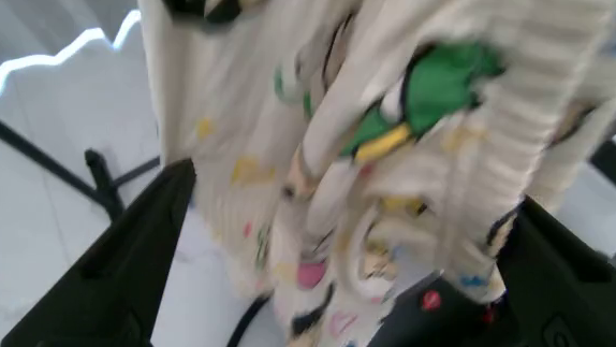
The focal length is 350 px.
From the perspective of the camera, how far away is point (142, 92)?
1.002 meters

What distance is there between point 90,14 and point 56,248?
69.9 cm

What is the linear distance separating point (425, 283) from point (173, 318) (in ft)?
1.737

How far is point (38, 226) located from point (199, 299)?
0.449m

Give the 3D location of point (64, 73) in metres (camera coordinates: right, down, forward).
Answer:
(-0.724, -0.298, 1.021)

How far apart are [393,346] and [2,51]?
4.164 feet

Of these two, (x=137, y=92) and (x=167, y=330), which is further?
(x=137, y=92)

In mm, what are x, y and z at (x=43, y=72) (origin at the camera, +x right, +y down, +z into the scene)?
(-790, -302, 1021)

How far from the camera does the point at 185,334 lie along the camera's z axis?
712 mm

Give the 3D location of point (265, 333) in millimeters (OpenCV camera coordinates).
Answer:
(-89, 334, 715)

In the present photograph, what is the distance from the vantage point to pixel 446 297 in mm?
503

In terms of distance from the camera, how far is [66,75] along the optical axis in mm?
1018

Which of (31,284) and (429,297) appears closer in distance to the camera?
(429,297)

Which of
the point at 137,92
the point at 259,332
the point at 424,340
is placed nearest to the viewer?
the point at 424,340

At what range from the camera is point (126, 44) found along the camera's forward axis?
1.072 metres

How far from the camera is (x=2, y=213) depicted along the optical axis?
0.833 metres

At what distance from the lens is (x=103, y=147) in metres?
0.925

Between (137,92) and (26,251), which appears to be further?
(137,92)

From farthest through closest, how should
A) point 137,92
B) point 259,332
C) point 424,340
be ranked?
point 137,92 > point 259,332 > point 424,340

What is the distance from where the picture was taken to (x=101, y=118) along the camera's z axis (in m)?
0.964

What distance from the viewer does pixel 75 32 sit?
3.434ft

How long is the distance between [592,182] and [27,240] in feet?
4.518

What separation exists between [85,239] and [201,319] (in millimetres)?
346
